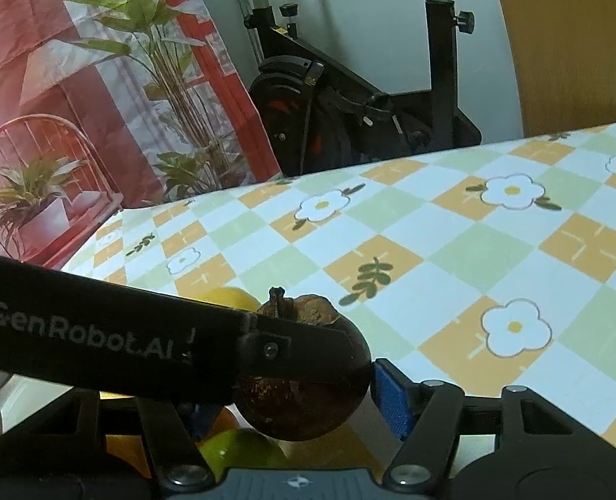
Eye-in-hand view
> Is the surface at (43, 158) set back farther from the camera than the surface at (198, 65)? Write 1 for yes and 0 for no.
0
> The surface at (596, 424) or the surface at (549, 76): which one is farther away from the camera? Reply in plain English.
The more distant is the surface at (549, 76).
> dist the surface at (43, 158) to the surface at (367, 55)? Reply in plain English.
1.059 m
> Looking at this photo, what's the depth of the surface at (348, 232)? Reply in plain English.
0.316 m from the camera.
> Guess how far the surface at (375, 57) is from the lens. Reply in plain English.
Around 1.169 m.
